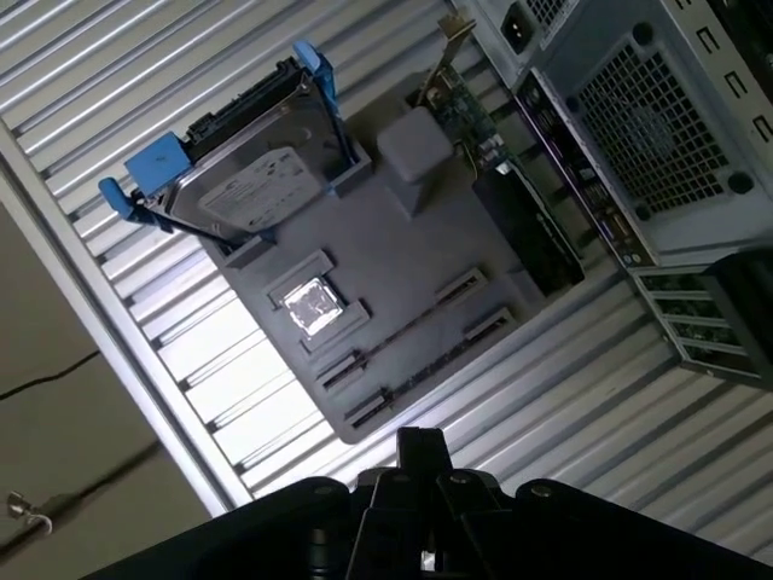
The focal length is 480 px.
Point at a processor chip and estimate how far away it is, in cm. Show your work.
Pixel: (312, 305)
Edges: (292, 320), (333, 291)
Apparent span = √((333 − 292)² + (320 − 291)²) = 50 px
True span ≈ 3.7 cm
Distance from the camera = focal length × true span ÷ apparent span = 480 × 3.7 ÷ 50 = 35.5 cm
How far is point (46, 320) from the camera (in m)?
1.183
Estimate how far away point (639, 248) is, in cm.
32.5
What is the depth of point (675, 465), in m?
0.373
